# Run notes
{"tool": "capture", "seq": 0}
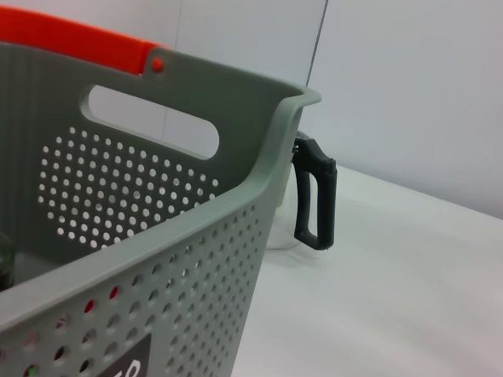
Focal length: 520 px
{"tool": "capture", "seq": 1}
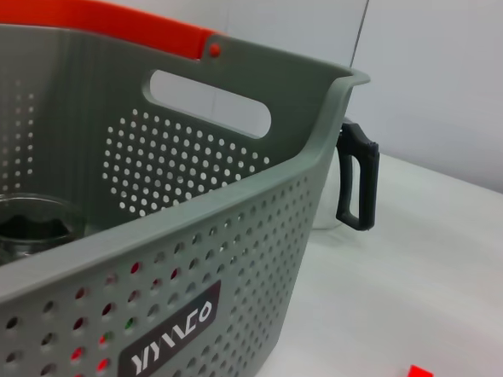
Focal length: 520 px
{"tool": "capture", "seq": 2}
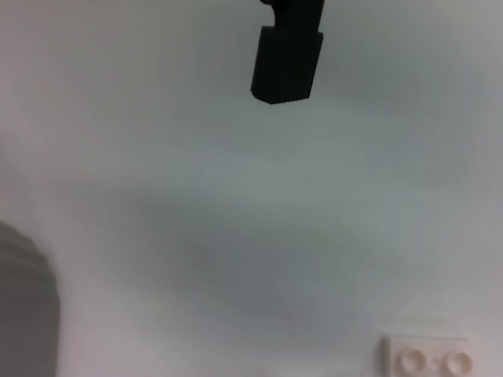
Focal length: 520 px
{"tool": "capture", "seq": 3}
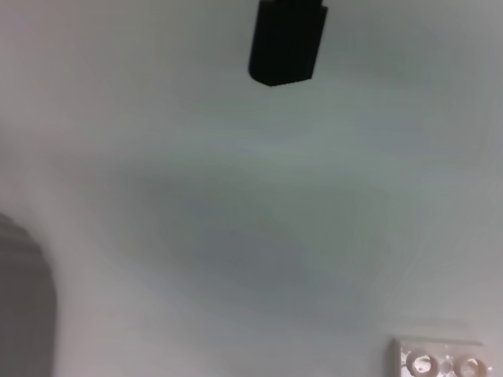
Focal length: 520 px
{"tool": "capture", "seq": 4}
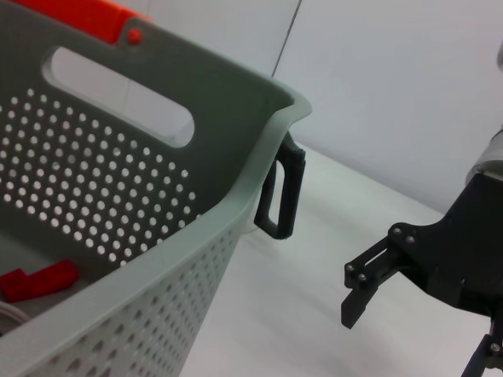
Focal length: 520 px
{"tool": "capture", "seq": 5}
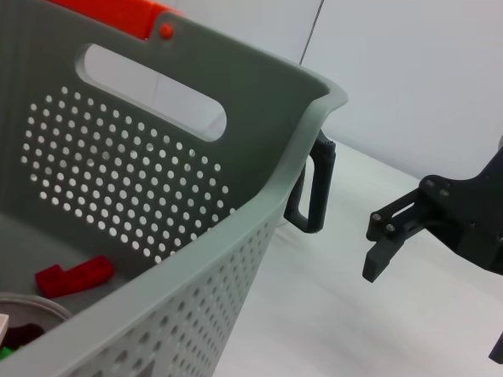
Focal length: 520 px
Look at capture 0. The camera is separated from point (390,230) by 65.5 centimetres.
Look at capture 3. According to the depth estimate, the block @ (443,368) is 17.8 centimetres from the camera.
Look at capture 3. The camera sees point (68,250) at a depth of 20.6 centimetres.
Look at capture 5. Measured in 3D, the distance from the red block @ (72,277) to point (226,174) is 12.8 centimetres.
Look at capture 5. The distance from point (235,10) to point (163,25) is 35.3 centimetres.
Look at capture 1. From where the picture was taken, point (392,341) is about 40.0 centimetres away.
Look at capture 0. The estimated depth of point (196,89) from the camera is 33.6 centimetres.
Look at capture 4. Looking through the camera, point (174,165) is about 32.4 centimetres away.
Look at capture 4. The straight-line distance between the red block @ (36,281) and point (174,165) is 12.2 centimetres.
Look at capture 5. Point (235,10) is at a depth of 64.7 centimetres.
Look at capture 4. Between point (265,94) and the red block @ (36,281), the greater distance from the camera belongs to the red block @ (36,281).
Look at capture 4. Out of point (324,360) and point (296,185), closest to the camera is point (324,360).
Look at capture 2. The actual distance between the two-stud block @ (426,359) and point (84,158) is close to 15.9 centimetres.
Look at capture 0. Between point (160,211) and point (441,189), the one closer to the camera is point (160,211).
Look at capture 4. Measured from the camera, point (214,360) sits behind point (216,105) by 5.8 centimetres.
